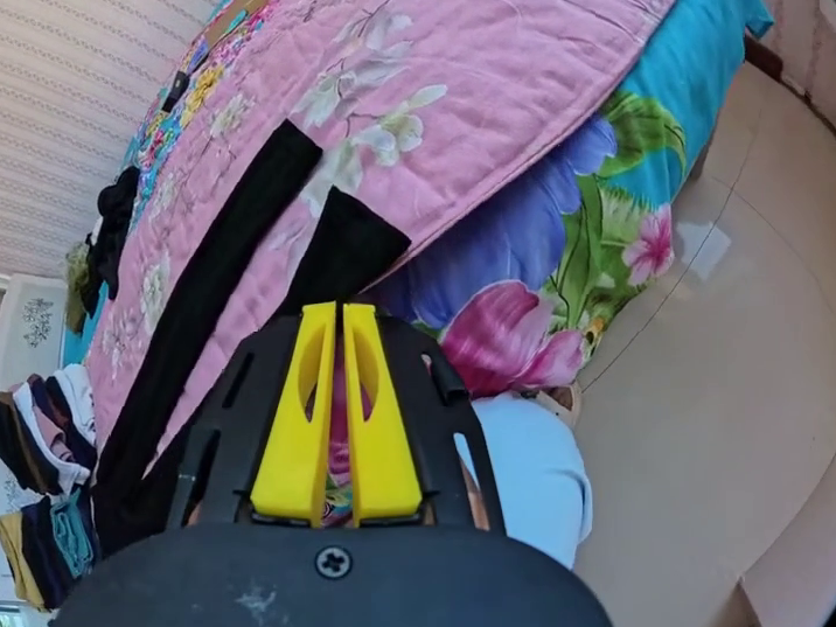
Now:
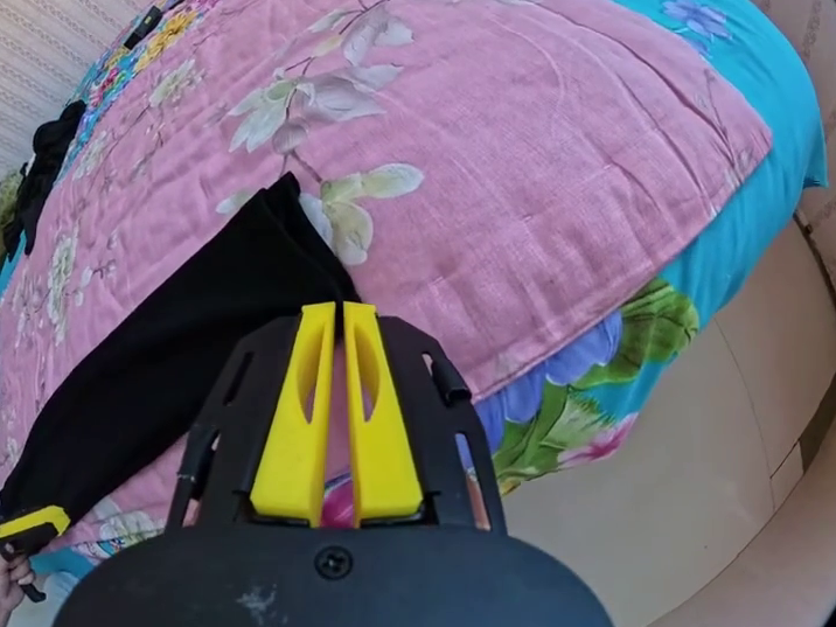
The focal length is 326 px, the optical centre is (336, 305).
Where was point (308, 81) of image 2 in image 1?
[348, 71]
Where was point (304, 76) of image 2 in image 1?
[343, 70]
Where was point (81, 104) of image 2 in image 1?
[134, 169]
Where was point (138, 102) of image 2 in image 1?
[198, 140]
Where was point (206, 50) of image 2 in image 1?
[249, 84]
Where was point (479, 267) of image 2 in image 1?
[497, 109]
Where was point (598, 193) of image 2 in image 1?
[557, 52]
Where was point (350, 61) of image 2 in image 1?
[374, 49]
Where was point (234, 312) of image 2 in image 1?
[337, 216]
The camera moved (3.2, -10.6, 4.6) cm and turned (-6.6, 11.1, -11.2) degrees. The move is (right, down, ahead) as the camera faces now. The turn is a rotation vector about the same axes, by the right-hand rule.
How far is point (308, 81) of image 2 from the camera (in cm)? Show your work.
In image 1: (348, 71)
Lens distortion: too large to triangulate
Depth by eye ≈ 23.0 cm
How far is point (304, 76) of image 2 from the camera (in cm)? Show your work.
In image 1: (343, 70)
Lens distortion: too large to triangulate
Depth by eye ≈ 23.5 cm
